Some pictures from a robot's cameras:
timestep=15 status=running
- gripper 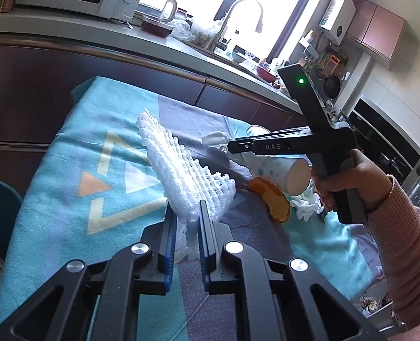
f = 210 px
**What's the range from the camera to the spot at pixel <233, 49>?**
Approximately 123.9 centimeters.

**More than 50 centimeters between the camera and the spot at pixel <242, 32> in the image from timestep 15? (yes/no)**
yes

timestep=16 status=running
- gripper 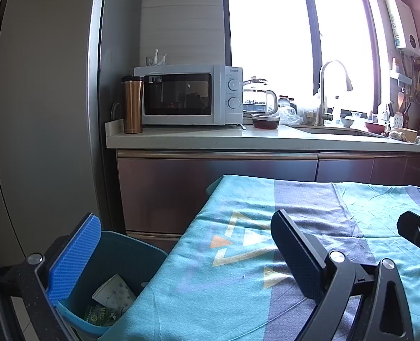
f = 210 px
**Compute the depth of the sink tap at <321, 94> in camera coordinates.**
I'd estimate 112.2 centimeters.

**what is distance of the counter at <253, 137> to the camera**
Estimated at 67.3 centimeters.

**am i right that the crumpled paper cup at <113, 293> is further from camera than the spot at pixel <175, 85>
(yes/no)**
no

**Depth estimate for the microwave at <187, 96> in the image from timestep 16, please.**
Depth: 79.4 centimeters.

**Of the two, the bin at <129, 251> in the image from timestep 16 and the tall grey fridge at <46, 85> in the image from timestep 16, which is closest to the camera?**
It looks like the bin is nearer.

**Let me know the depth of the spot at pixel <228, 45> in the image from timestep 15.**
Close to 120.4 centimeters.

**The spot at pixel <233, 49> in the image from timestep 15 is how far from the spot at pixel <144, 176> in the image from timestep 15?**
Just about 131.9 centimeters.

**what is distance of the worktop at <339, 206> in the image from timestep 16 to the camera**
39.0 centimeters from the camera.

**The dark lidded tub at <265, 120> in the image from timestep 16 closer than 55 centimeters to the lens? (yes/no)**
no

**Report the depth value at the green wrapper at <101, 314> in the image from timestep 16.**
Maybe 28.2 centimeters.

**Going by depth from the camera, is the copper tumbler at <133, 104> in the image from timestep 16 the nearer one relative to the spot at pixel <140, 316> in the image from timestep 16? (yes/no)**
no

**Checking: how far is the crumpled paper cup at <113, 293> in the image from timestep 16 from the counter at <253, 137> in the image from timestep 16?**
About 58.5 centimeters.

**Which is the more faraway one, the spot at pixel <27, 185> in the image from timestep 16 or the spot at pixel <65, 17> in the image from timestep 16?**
The spot at pixel <27, 185> in the image from timestep 16, I'd say.

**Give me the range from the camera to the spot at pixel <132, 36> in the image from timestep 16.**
85.3 centimeters from the camera.

